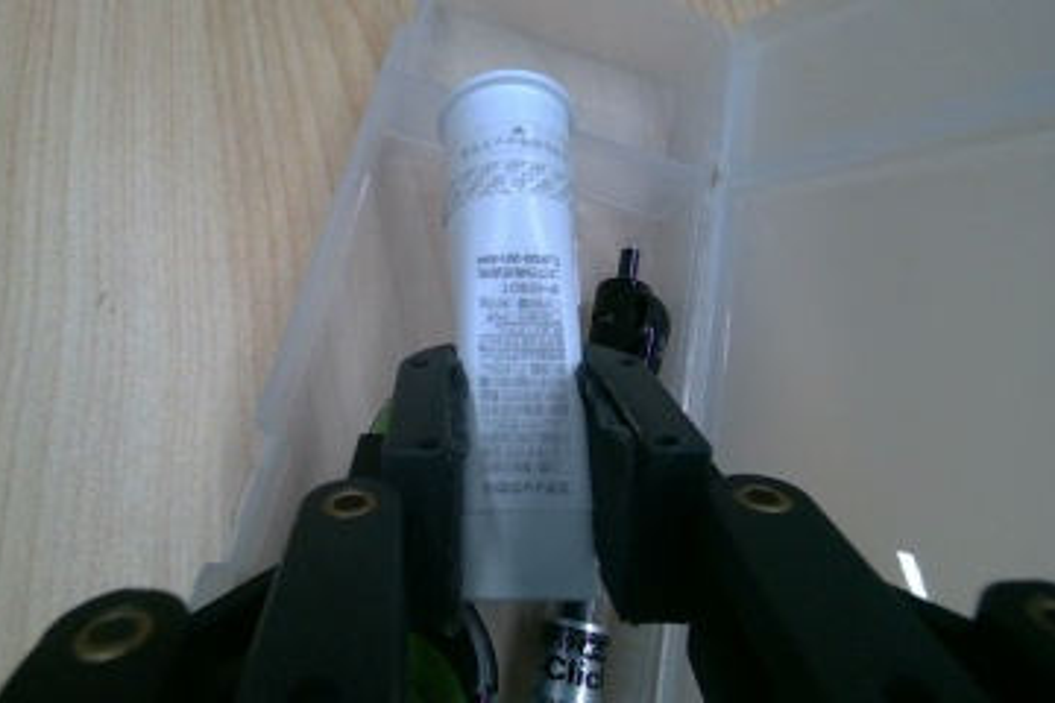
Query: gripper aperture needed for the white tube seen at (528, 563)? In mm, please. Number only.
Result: 15
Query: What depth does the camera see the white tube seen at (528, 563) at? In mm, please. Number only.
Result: 75
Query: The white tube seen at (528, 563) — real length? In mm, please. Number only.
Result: 70
